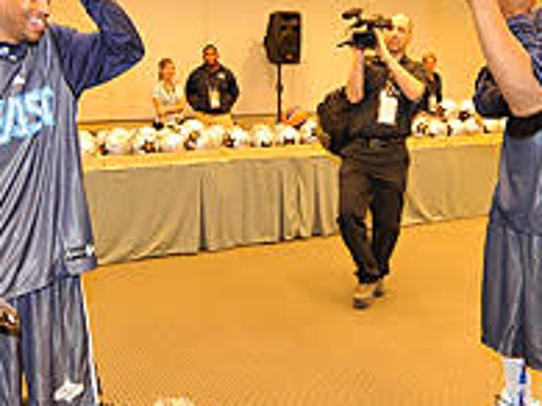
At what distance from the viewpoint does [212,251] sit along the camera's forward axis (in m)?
5.84

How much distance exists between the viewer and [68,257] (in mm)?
2246

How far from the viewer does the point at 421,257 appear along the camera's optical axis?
567 centimetres

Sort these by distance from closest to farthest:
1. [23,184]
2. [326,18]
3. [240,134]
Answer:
[23,184]
[240,134]
[326,18]

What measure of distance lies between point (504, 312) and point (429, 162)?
168 inches

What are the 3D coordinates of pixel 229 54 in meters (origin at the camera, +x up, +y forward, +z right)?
(1.91, 9.07, -0.55)

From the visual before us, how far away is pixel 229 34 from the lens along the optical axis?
29.5ft

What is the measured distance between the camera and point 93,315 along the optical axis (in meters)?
4.26

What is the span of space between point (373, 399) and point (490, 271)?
908 mm

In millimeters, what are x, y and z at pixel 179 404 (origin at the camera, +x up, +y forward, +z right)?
(-832, 2984, -386)

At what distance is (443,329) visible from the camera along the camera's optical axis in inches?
162

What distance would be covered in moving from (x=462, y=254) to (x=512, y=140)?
3.29m

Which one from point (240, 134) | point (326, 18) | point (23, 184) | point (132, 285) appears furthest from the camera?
point (326, 18)

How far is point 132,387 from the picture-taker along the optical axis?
3311mm

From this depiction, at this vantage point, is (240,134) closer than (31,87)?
No

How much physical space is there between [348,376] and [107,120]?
5.60m

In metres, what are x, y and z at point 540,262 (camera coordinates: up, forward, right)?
(-0.20, 2.51, 0.93)

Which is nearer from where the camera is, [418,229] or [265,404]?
[265,404]

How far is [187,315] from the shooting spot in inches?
169

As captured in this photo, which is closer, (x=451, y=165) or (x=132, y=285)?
(x=132, y=285)

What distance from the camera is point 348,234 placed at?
4.62 metres

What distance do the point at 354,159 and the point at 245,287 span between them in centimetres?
116

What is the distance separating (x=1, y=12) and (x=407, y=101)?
106 inches
